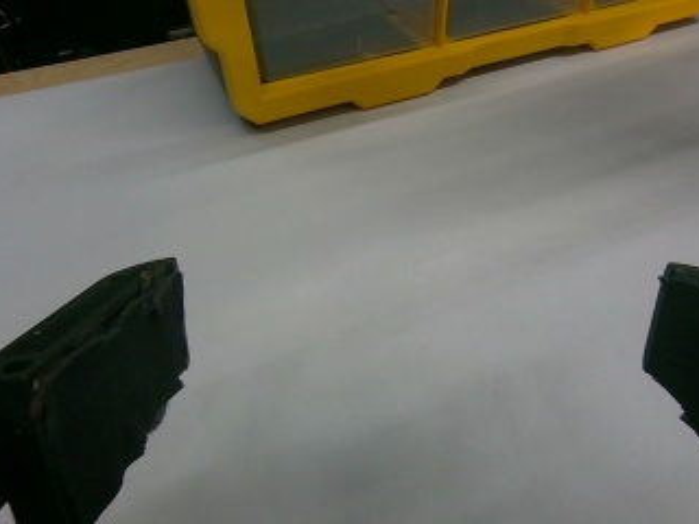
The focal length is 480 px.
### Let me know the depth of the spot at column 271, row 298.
The spot at column 271, row 298 sits about 7.9 in away.

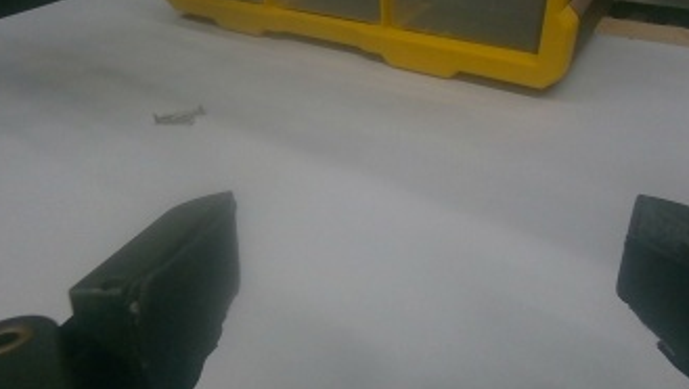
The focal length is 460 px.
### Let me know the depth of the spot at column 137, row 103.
The spot at column 137, row 103 sits about 13.6 in away.

